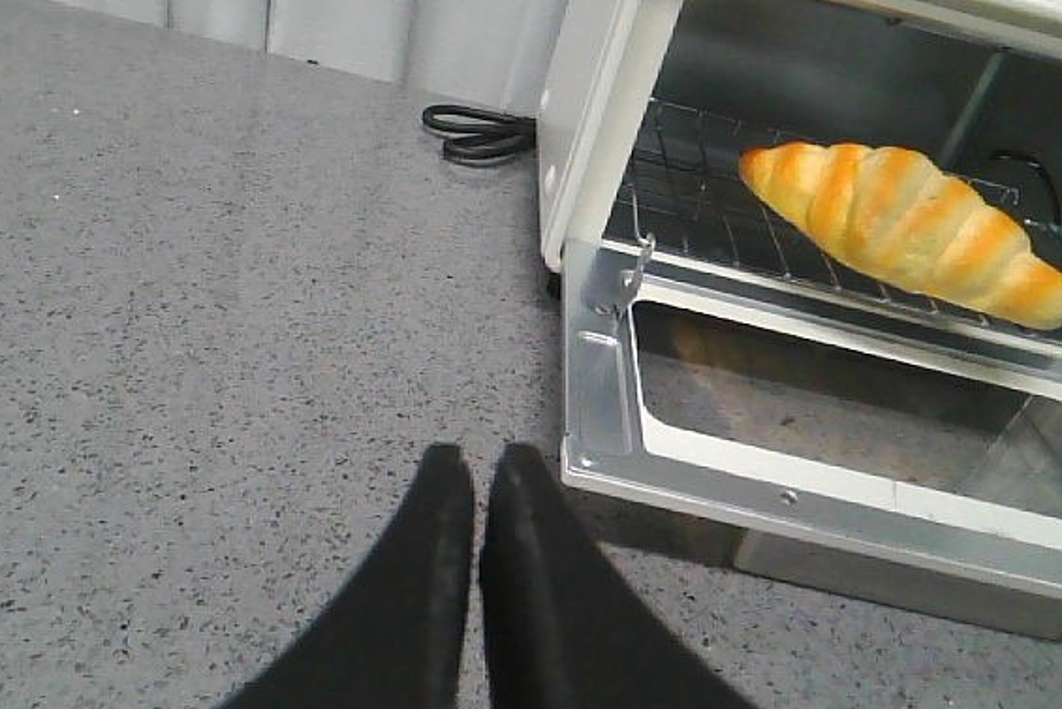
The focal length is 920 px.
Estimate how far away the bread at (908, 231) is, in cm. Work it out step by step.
Physical size ≈ 5.8 cm
Edges: (886, 283), (936, 167)
Apparent size = √((936 - 886)² + (283 - 167)²) = 126 px
Depth = focal length · physical size / apparent size = 920 · 5.8 / 126 = 42.3 cm
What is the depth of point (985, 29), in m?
0.40
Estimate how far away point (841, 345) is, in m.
0.44
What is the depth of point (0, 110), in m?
0.52
